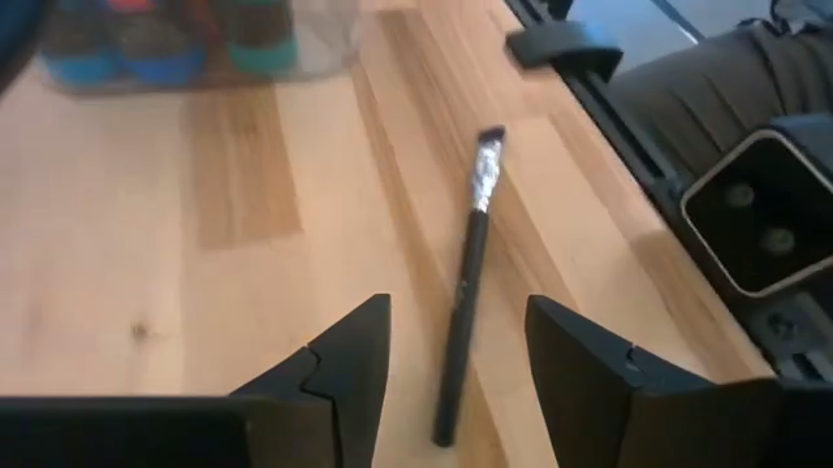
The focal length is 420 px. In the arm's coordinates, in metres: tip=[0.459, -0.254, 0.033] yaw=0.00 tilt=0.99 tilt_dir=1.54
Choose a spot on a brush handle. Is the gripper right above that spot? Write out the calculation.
Brush handle: at (461, 326)
Going straight down, the gripper lands at: (446, 357)
Gap right in the image ≈ 0.005 m
Gap up in the image ≈ 0.011 m
Image right, in the arm's axes = (cos(yaw), sin(yaw)) = (cos(0.00), sin(0.00)) = (1.000, 0.000)
Image up, in the arm's axes = (-sin(yaw), cos(yaw)) = (0.000, 1.000)
Move = gap right · image right + gap up · image up = 0.005 · (1.000, 0.000) + 0.011 · (0.000, 1.000) = (0.005, 0.011) m
Target = tip + move = (0.459, -0.254) + (0.005, 0.011) = (0.464, -0.243) m
Distance to move = √(0.005² + 0.011²) = 0.012 m
Lined up (within 0.02 m)? 0.012 < 0.02, so yes
